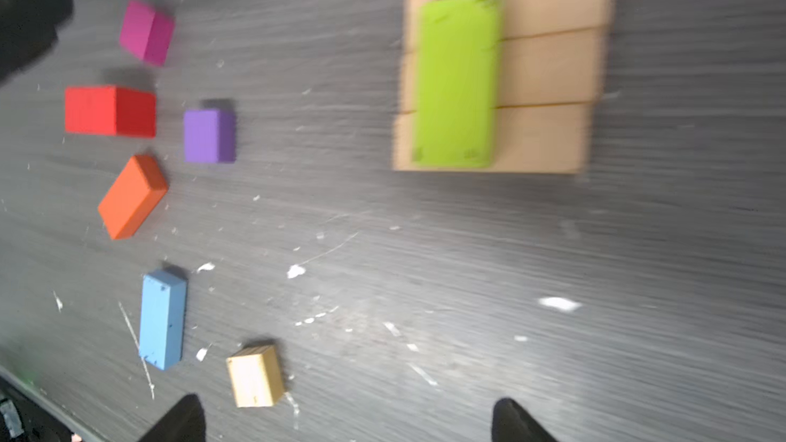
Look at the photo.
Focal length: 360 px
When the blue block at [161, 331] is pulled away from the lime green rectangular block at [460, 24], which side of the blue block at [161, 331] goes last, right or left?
right
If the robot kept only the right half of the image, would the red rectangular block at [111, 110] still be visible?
no
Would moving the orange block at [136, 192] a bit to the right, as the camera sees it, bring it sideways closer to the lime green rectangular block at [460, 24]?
yes
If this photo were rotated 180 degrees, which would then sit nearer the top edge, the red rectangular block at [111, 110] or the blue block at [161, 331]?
the blue block
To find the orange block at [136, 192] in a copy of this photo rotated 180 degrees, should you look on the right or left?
right
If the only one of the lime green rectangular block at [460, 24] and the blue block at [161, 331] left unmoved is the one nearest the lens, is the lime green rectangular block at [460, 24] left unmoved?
yes
